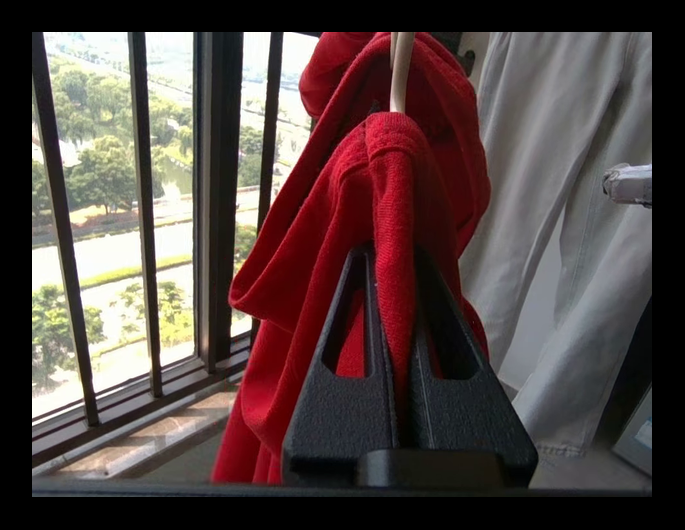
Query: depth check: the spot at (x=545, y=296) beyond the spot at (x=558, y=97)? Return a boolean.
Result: true
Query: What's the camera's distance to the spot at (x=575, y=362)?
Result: The range from the camera to the spot at (x=575, y=362) is 70.2 cm.
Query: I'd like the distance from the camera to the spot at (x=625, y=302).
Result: The picture puts the spot at (x=625, y=302) at a depth of 64.2 cm.
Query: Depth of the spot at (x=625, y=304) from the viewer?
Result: The picture puts the spot at (x=625, y=304) at a depth of 64.3 cm.
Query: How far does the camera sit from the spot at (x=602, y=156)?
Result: The depth of the spot at (x=602, y=156) is 63.9 cm.
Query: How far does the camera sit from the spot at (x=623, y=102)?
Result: Along the camera's viewing axis, the spot at (x=623, y=102) is 58.3 cm out.
